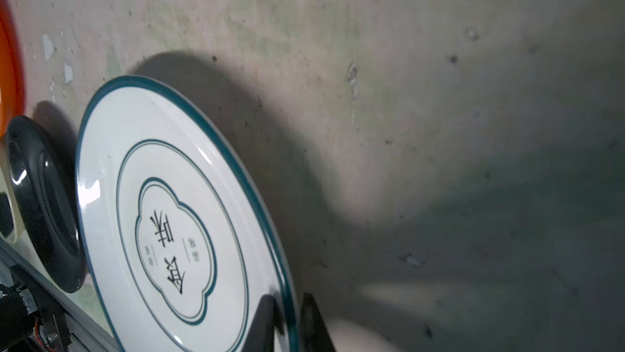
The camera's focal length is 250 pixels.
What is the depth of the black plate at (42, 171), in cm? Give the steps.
Physical size ≈ 14.9 cm
Opposite edges: (35, 122), (56, 284)
Apparent size = √((56 - 35)² + (284 - 122)²) = 163 px
Distance from the camera = focal length × physical size / apparent size = 250 × 14.9 / 163 = 22.9 cm
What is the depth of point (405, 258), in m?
0.082
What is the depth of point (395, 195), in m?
0.080
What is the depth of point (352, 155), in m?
0.084
